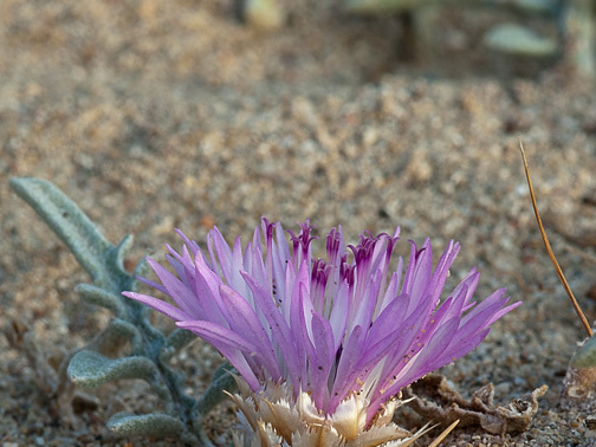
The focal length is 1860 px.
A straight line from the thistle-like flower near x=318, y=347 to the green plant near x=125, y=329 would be 0.044 metres long.
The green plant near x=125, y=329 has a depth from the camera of 0.268 metres.
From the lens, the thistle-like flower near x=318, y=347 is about 0.236 metres away.
